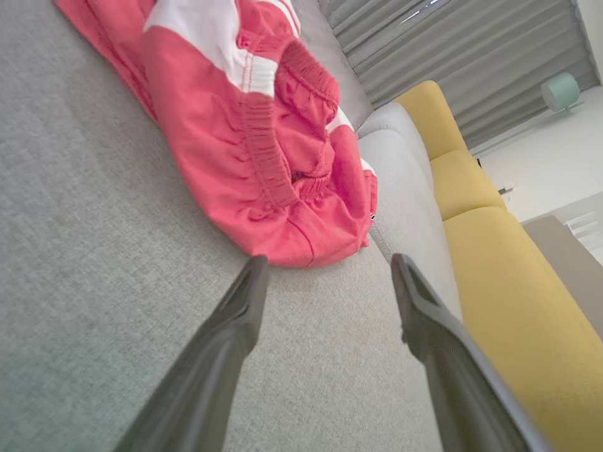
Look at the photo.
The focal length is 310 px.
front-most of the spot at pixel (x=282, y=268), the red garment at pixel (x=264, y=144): red garment at pixel (x=264, y=144)
